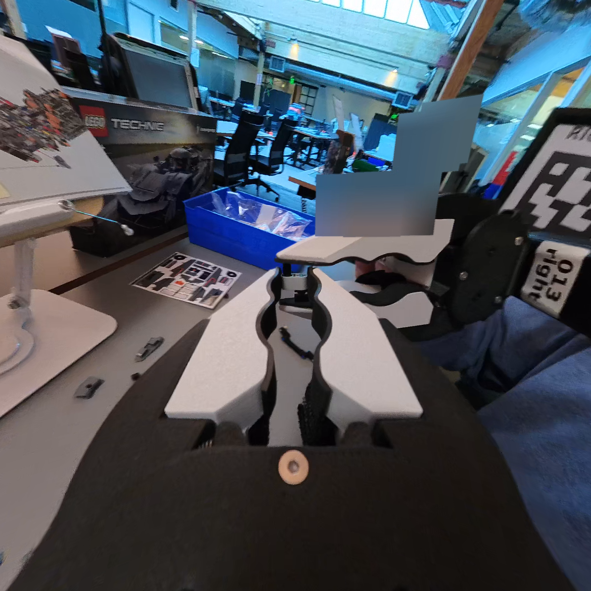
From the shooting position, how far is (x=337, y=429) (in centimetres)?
28.1

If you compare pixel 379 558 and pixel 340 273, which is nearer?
pixel 379 558

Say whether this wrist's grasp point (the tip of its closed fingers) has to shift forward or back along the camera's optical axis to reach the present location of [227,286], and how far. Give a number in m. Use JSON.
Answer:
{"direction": "forward", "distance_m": 0.364}

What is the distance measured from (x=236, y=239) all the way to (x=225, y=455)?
0.563m

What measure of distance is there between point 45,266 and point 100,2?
4169 millimetres

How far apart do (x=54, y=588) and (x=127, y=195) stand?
0.587 metres

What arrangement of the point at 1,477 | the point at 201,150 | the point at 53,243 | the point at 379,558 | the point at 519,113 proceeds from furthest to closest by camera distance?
the point at 519,113, the point at 201,150, the point at 53,243, the point at 1,477, the point at 379,558

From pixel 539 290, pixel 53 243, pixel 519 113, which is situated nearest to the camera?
pixel 539 290

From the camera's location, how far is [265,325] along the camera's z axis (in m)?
0.097

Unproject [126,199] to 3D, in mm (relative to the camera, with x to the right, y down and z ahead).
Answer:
(-332, -188, 485)

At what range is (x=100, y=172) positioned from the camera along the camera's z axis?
1.106 feet

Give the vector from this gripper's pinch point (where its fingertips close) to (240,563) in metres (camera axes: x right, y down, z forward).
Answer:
(-0.009, 0.057, -0.113)

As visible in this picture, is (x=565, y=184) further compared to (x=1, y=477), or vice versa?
(x=565, y=184)

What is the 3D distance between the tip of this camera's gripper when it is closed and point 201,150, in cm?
64.8

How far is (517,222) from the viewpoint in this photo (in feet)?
0.492

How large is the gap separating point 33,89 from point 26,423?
0.383 meters

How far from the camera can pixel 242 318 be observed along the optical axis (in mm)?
94

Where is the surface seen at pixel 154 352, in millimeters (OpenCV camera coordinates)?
(-201, 82, 355)

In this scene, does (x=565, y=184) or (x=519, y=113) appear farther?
(x=519, y=113)

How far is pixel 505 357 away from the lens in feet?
1.098

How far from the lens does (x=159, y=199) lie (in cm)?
56.4

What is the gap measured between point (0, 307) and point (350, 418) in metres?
0.510

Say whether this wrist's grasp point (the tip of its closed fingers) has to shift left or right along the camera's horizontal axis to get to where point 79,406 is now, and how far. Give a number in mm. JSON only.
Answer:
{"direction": "left", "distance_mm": 242}

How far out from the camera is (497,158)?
402.3cm

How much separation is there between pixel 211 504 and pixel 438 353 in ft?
1.251

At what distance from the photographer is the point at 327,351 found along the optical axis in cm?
8.0

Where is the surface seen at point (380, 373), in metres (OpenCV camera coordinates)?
(0.025, 0.023, 0.073)
